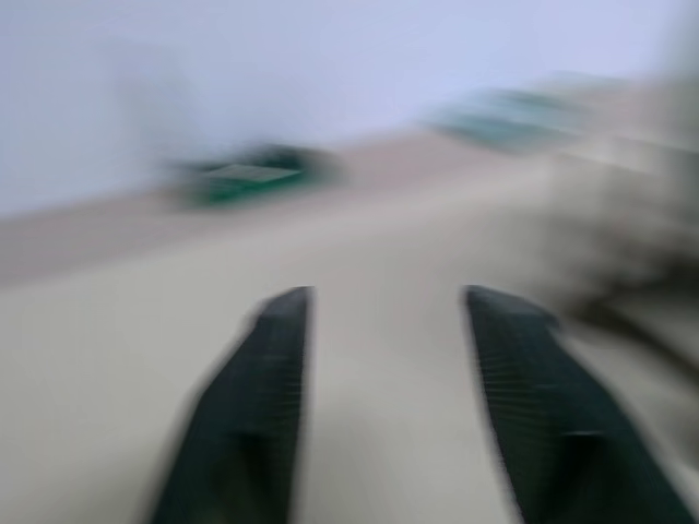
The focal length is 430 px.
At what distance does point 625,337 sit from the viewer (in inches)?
9.48

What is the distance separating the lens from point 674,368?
22.1cm

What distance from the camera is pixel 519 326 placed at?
0.076 metres

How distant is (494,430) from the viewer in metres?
0.084

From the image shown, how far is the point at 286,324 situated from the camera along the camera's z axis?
0.262 feet

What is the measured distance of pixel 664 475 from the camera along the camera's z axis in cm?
6.0

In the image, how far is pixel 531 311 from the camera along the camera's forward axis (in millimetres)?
81
